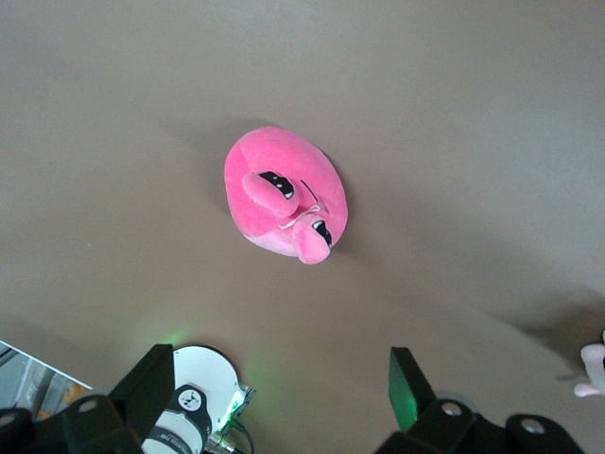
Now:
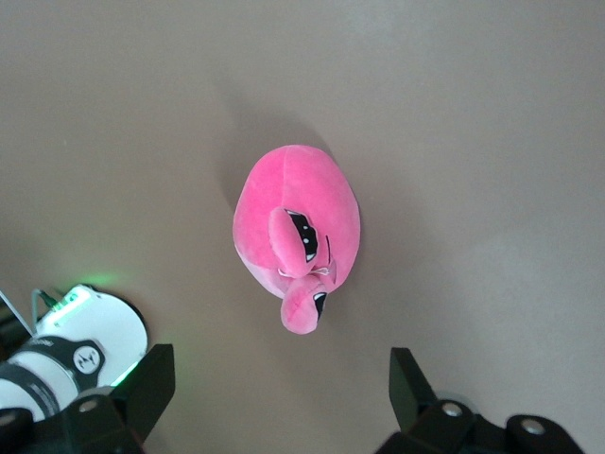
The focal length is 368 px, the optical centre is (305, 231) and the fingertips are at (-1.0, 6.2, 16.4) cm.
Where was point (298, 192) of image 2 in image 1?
[260, 160]
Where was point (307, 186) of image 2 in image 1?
[266, 153]
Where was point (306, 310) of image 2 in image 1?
[312, 238]
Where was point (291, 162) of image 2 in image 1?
[246, 144]
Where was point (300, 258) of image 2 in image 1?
[278, 197]
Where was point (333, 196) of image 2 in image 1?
[290, 149]
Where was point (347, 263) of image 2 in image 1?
[336, 196]
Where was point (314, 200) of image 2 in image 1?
[275, 159]
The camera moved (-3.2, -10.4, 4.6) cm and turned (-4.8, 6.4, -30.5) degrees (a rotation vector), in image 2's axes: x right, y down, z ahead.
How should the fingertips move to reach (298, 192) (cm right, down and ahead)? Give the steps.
Same point in image 1: (260, 160)
Lens distortion: small
Without the rotation = (260, 160) rotated by (4.8, -6.4, 30.5) degrees = (270, 103)
Disparity in y = 103 - 192 = -89 px
Pixels from centre = 103 - 231 = -128 px
Depth = (focal length * move down - pixels from centre * move ahead) / disparity = (368 * (-10.4) - (-128) * 4.6) / (-89) = (-3827.2 - (-588.8)) / (-89) = -3238.4 / (-89) = 36.4 cm
Right of the camera = (x - centre x) * depth / focal length = (298 - 305) * 36.4 / 368 = -0.7 cm
Down from the camera = (y - centre y) * depth / focal length = (192 - 231) * 36.4 / 368 = -3.9 cm
From the fingertips = (right, down, depth) - fingertips = (-0.7, -3.9, 36.4) - (-1.0, 6.2, 16.4) = (0.3, -10.1, 20.0) cm
Is that point where the fingertips would close? no
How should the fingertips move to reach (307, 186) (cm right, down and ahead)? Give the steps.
Same point in image 1: (266, 153)
Lens distortion: small
Without the rotation = (266, 153) rotated by (4.8, -6.4, 30.5) degrees = (280, 100)
Disparity in y = 100 - 186 = -86 px
Pixels from centre = 100 - 231 = -131 px
Depth = (focal length * move down - pixels from centre * move ahead) / disparity = (368 * (-10.4) - (-131) * 4.6) / (-86) = (-3827.2 - (-602.6)) / (-86) = -3224.6 / (-86) = 37.5 cm
Right of the camera = (x - centre x) * depth / focal length = (307 - 305) * 37.5 / 368 = 0.2 cm
Down from the camera = (y - centre y) * depth / focal length = (186 - 231) * 37.5 / 368 = -4.6 cm
From the fingertips = (right, down, depth) - fingertips = (0.2, -4.6, 37.5) - (-1.0, 6.2, 16.4) = (1.2, -10.8, 21.1) cm
Is that point where the fingertips would close? no
